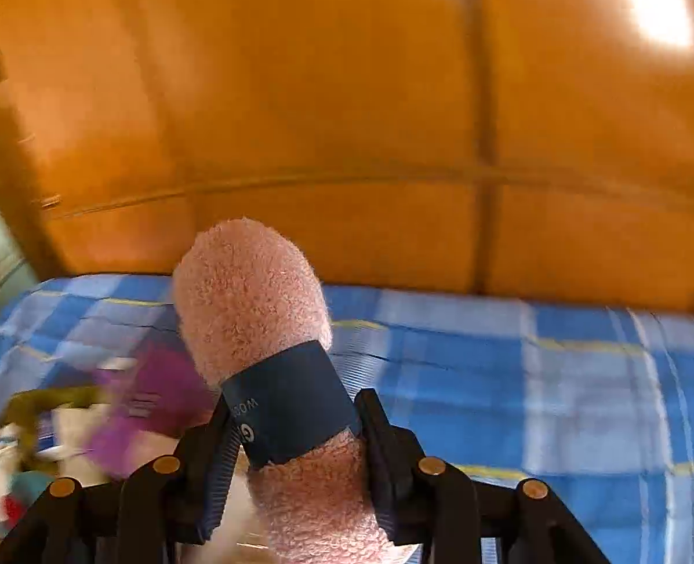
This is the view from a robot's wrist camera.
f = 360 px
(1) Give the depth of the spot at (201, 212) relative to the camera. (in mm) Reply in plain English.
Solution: Seen from the camera, the spot at (201, 212) lies at a depth of 485 mm.
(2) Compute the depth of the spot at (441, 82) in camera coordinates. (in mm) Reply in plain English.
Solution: The depth of the spot at (441, 82) is 309 mm.
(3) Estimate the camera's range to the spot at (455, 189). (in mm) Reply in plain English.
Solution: The range from the camera to the spot at (455, 189) is 383 mm.
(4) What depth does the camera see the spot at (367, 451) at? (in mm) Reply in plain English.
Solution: In camera coordinates, the spot at (367, 451) has a depth of 91 mm.
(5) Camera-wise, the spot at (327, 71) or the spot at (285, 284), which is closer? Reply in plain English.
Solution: The spot at (327, 71) and the spot at (285, 284) differ in depth, and the closer of them is the spot at (285, 284).
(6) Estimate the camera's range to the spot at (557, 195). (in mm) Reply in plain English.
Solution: The scene depth at the spot at (557, 195) is 350 mm.
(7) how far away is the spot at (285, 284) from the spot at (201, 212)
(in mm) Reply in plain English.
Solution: As the crow flies, the spot at (201, 212) to the spot at (285, 284) is 433 mm.
